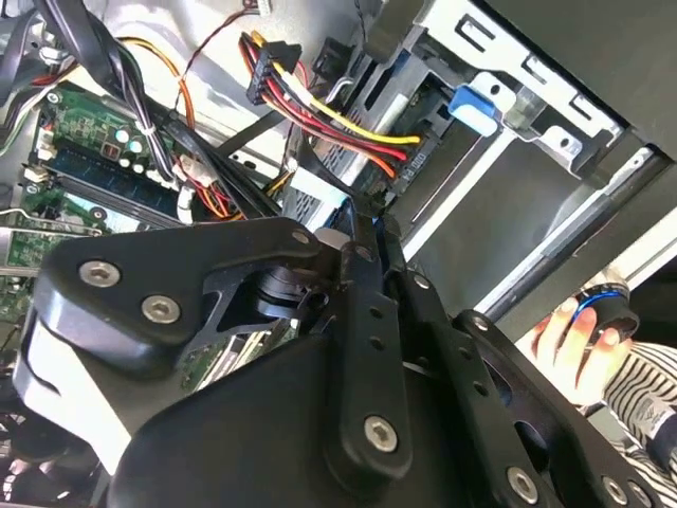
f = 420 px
What's the range from the camera to the black connector located at <409, 163>? Report lengths in mm.
=> about 146mm
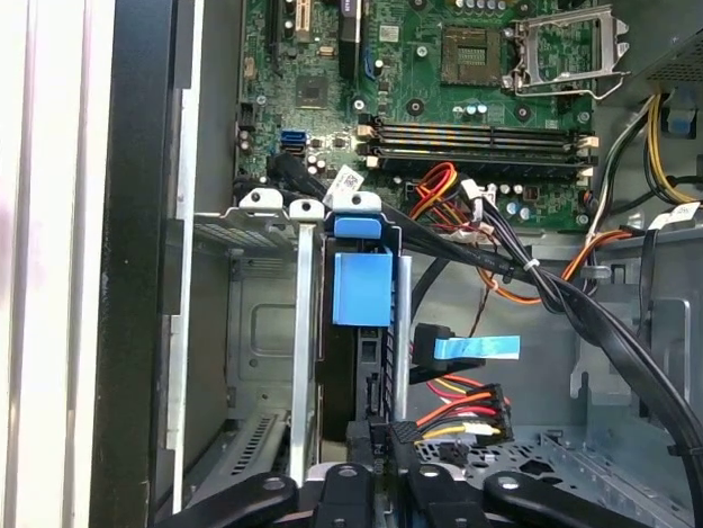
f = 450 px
What's the range from the camera to the black connector located at <385, 436>? Report lengths in mm.
=> about 155mm
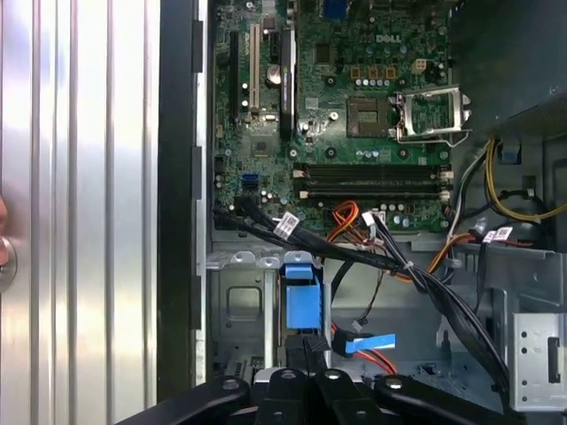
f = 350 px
What's the range from the camera to the point at <416, 135>? Report lengths in mm.
=> about 352mm
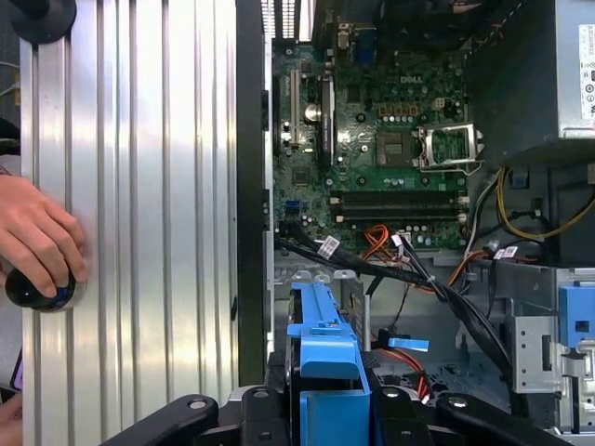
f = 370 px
What's the range from the camera to the round black knob located at <36, 291>? Report lengths in mm.
=> about 391mm
